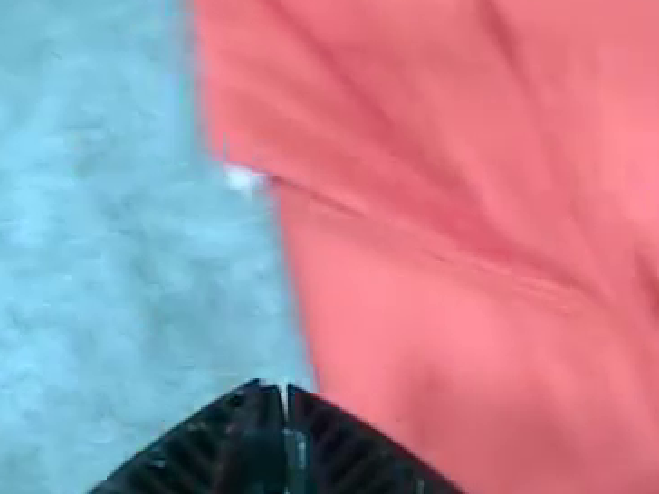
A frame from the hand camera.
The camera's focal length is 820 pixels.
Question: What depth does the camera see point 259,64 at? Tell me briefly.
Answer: About 15.8 cm from the camera.

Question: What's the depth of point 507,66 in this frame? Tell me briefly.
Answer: It's about 14.7 cm away.

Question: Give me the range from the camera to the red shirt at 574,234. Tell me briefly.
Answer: Looks like 15.7 cm.

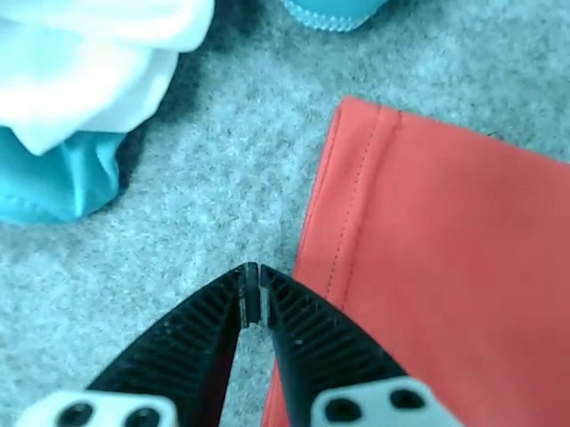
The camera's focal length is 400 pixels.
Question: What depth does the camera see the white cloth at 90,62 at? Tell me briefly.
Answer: About 10.5 cm from the camera.

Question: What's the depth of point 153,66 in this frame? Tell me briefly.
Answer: It's about 11.3 cm away.

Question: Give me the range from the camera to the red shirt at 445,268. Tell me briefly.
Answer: Looks like 13.7 cm.

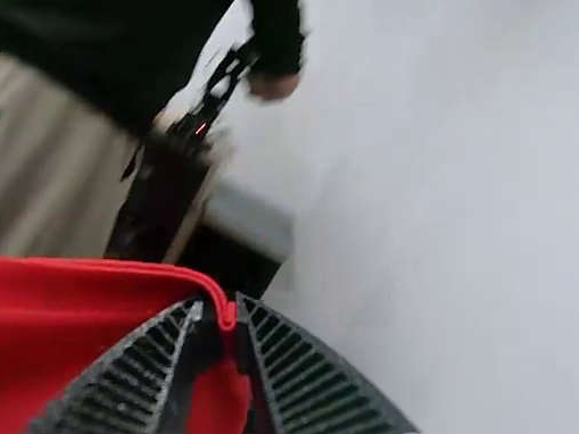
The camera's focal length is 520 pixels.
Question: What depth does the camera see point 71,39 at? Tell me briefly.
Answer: About 54.6 cm from the camera.

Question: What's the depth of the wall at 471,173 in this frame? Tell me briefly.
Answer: It's about 82.0 cm away.

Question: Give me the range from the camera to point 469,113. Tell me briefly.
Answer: Looks like 89.1 cm.

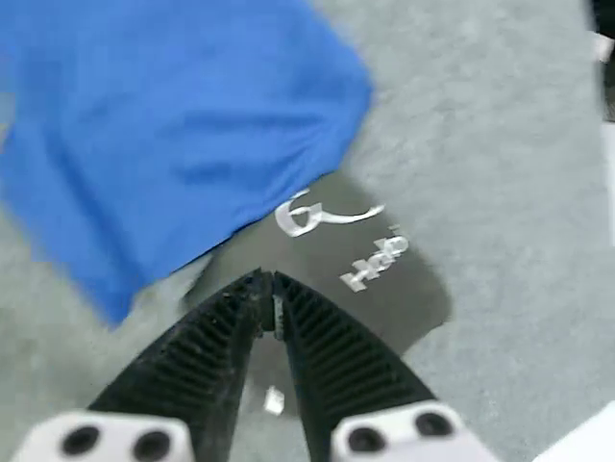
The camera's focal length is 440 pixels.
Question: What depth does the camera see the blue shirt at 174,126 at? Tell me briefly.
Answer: About 25.5 cm from the camera.

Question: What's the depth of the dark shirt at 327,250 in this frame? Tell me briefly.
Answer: It's about 29.7 cm away.

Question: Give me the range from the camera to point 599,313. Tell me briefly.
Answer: Looks like 45.4 cm.

